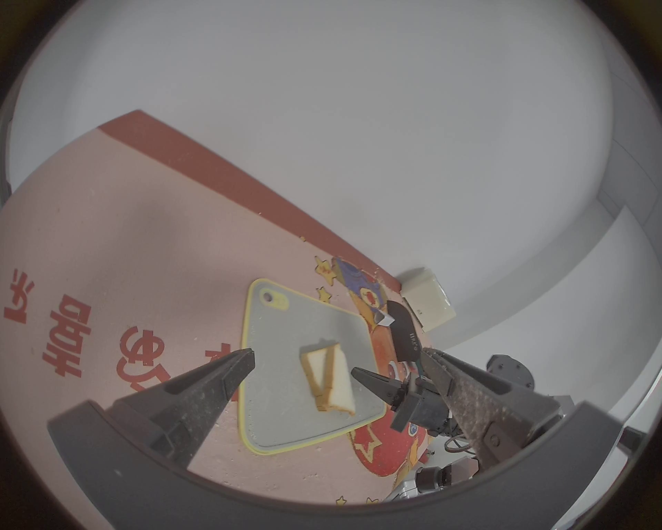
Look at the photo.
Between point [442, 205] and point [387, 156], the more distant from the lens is point [442, 205].
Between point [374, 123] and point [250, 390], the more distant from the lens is point [374, 123].
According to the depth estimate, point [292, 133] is 28 cm from the camera.
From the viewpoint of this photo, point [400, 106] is 25 cm away.
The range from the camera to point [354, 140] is 30 cm.
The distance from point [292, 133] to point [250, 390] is 37 cm.
